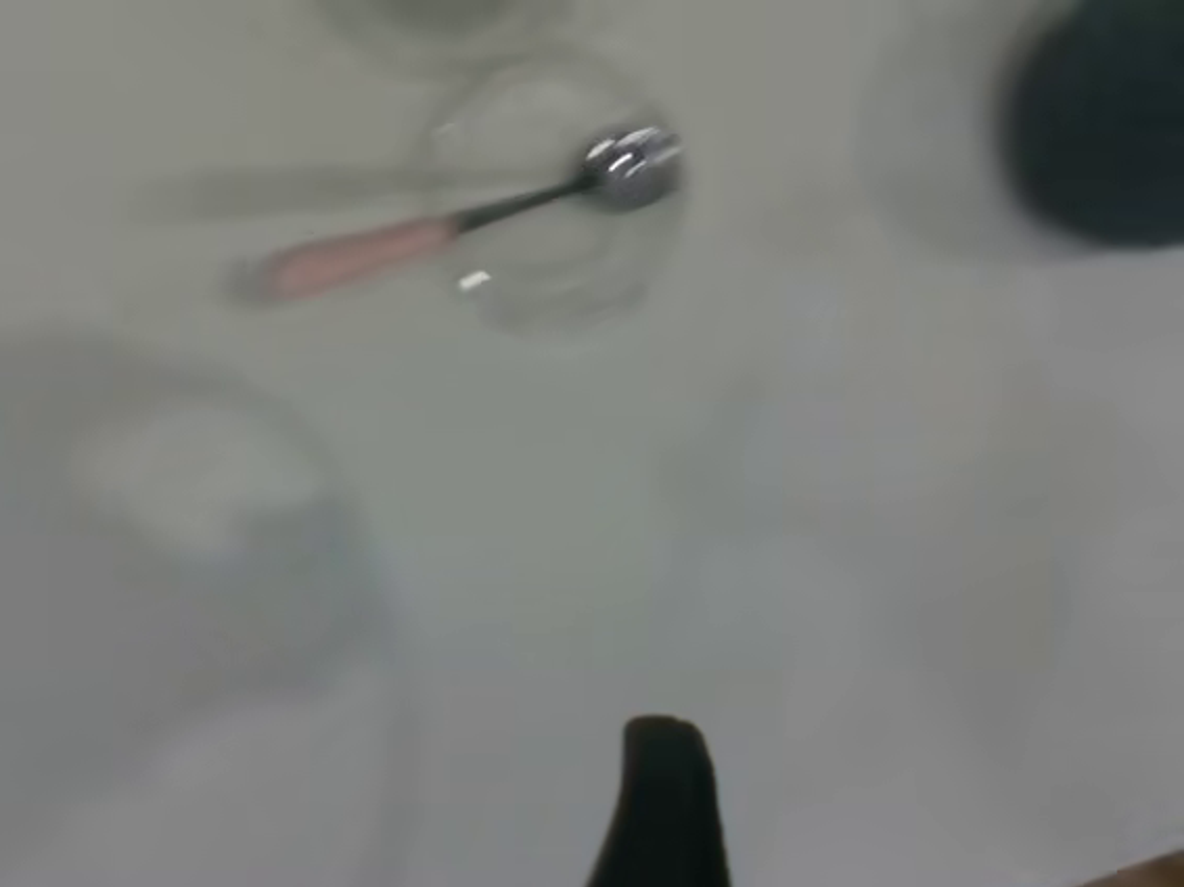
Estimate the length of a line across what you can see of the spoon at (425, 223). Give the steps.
True span: about 14.3 cm
Edges: (260, 268), (678, 156)
Apparent span = sqrt((678 - 260)^2 + (268 - 156)^2) = 433 px
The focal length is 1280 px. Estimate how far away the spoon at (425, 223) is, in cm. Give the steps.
Depth = focal length * true span / apparent span = 1280 * 14.3 / 433 = 42.3 cm
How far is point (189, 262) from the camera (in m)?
0.384
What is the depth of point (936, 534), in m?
0.468
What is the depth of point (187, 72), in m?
0.382
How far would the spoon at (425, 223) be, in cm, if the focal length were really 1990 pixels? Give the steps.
Depth = focal length * true span / apparent span = 1990 * 14.3 / 433 = 65.7 cm
